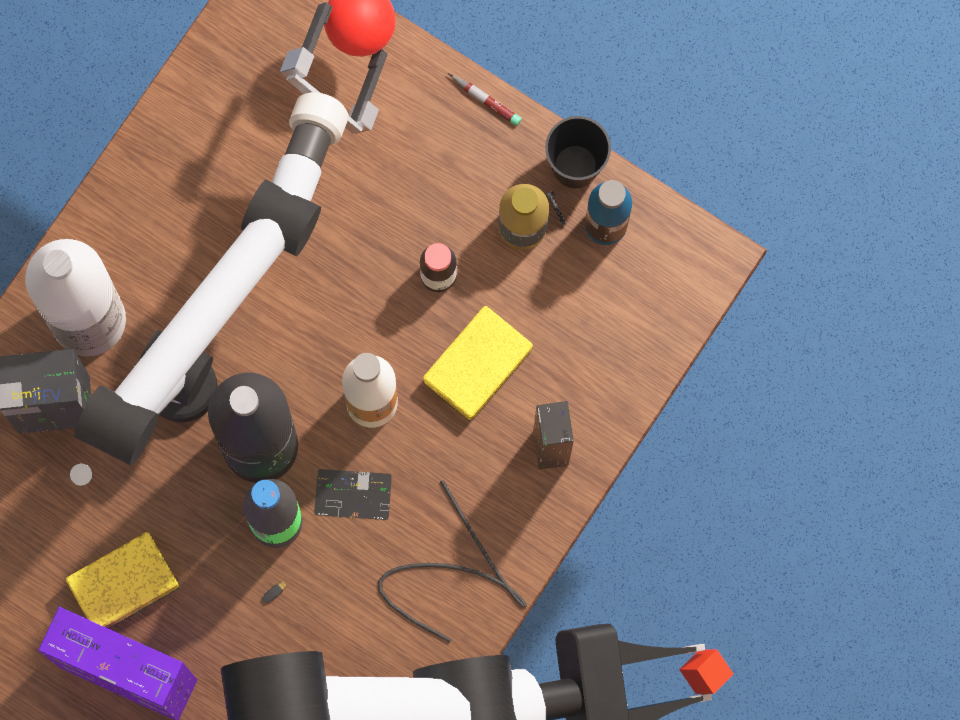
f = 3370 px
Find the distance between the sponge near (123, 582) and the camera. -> 384 centimetres
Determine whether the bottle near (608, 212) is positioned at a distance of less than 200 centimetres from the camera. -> No
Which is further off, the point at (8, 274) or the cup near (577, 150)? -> The point at (8, 274)
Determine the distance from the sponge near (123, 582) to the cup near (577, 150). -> 73 centimetres
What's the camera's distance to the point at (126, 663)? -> 365 centimetres
